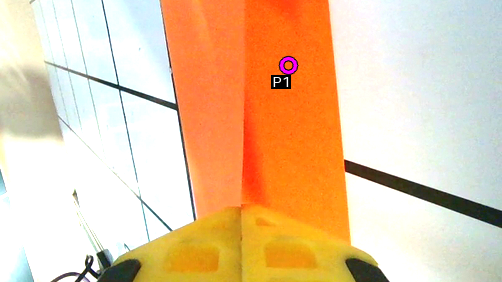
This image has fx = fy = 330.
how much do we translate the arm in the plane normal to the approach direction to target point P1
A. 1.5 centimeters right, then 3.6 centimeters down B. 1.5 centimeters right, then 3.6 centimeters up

B

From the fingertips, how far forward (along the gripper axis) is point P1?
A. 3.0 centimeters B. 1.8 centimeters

A

